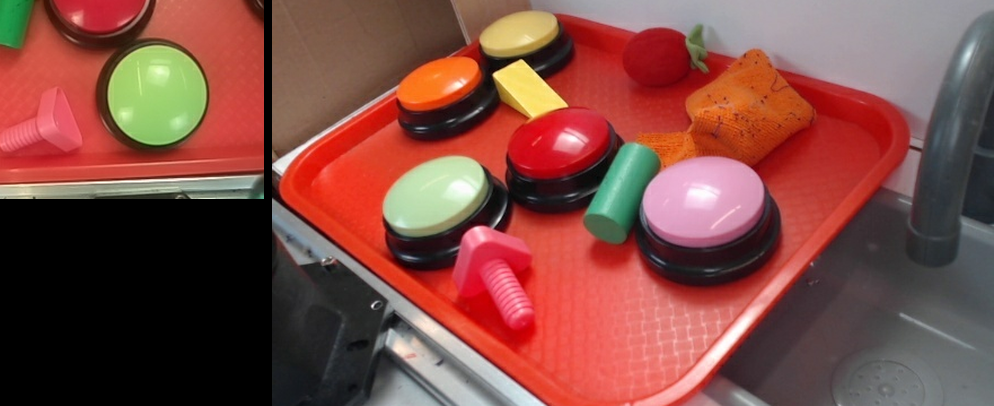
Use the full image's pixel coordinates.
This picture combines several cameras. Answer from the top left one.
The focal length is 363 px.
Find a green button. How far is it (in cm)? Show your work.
Position in the image: (156, 95)
Endpoints: (152, 39), (152, 148)
Apparent size = 148 - 39 = 109 px
Actual size ≈ 7.9 cm
Depth = focal length × actual size / apparent size = 363 × 7.9 / 109 = 26.3 cm
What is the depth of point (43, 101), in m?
0.268
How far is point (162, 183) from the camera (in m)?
0.280
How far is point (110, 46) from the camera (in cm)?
28.5
